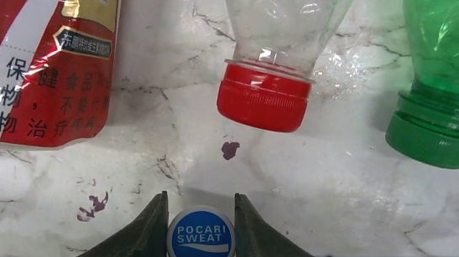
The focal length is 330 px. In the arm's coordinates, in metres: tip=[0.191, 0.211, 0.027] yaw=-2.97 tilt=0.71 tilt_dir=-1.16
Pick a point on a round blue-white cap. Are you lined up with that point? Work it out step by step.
Round blue-white cap: pixel (201, 246)
Spot straight below the gripper: (205, 203)
Offset right in the picture: about 0.003 m
Offset up in the picture: about -0.012 m
Picture right, in the arm's axes = (cos(yaw), sin(yaw)) = (cos(-2.97), sin(-2.97)) = (-0.985, -0.171)
Picture up, in the arm's axes = (-sin(yaw), cos(yaw)) = (0.171, -0.985)
Move = offset right * picture right + offset up * picture up = 0.003 * (-0.985, -0.171) + (-0.012) * (0.171, -0.985) = (-0.005, 0.011) m
New position = tip + move = (0.191, 0.211) + (-0.005, 0.011) = (0.186, 0.222) m
Length of the move = sqrt((-0.005)^2 + 0.011^2) = 0.012 m
Lined up (within 0.02 m)? 0.012 < 0.02, so yes
